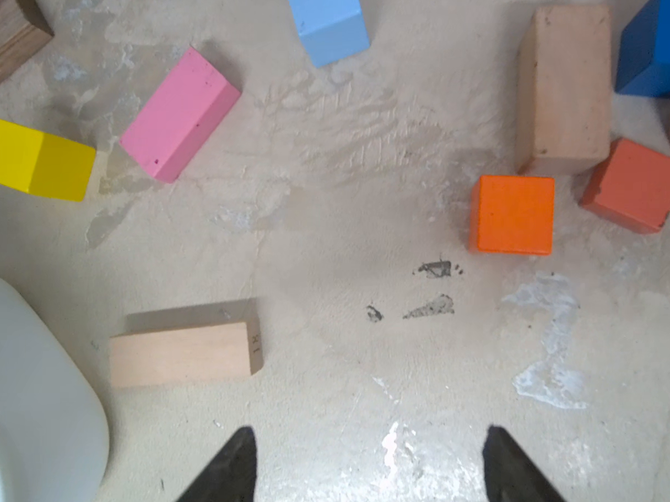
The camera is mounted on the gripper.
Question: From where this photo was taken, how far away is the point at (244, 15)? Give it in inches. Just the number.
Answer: 8.2

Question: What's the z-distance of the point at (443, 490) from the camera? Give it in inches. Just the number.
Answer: 6.9

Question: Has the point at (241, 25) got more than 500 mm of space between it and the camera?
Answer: no

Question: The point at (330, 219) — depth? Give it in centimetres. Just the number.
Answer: 19.4

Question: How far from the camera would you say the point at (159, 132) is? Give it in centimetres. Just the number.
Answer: 20.1

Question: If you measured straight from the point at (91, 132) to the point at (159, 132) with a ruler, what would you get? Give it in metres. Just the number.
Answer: 0.058

